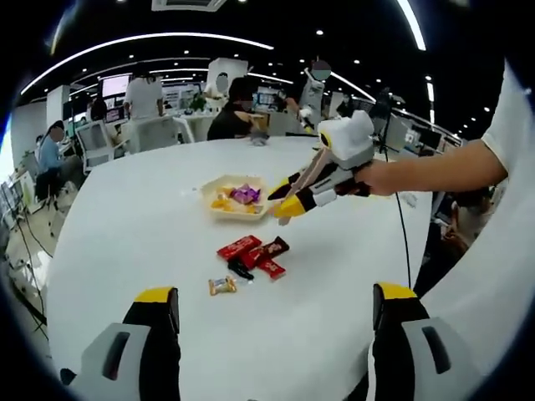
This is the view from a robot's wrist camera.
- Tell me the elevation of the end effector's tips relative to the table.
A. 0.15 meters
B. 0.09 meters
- A
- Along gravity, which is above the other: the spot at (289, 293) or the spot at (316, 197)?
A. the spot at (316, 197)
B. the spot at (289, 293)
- A
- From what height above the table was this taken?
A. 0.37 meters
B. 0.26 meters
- B
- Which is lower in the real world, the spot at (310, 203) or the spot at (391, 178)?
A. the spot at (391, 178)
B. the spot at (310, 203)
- B
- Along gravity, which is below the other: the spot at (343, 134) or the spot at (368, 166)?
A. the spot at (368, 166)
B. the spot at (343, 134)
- A
